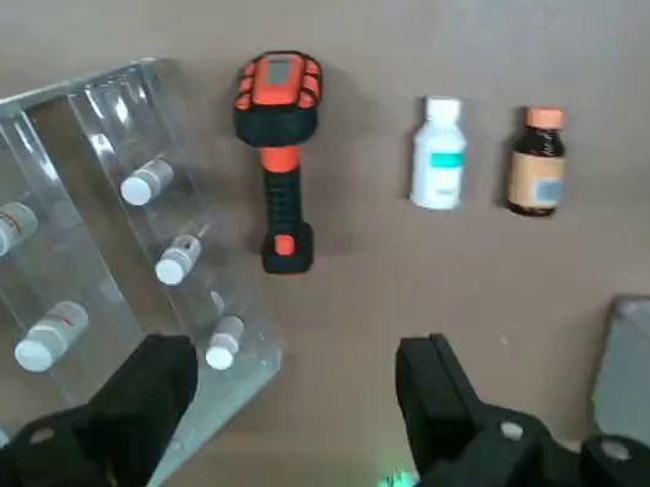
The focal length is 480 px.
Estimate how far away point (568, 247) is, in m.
0.499
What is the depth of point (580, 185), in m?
0.476
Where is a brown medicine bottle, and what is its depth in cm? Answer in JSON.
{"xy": [537, 152], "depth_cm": 42.8}
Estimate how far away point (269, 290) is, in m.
0.530
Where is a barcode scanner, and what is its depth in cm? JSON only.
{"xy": [281, 82], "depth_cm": 38.9}
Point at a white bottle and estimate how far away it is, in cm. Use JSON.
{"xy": [439, 142], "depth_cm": 42.6}
